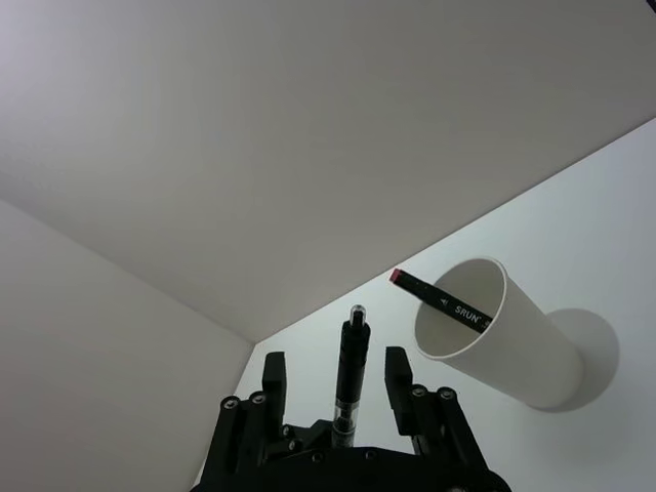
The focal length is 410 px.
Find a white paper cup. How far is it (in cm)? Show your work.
Location: (523, 356)
Opposite edges: (483, 381), (524, 294)
Size in pixels = sqrt((524 - 483)**2 + (381 - 294)**2) = 96 px
Physical size ~ 7.0 cm
Distance = focal length * physical size / size in pixels = 410 * 7.0 / 96 = 29.9 cm
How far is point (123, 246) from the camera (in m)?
0.87
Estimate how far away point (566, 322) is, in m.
0.36
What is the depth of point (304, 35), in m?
0.44
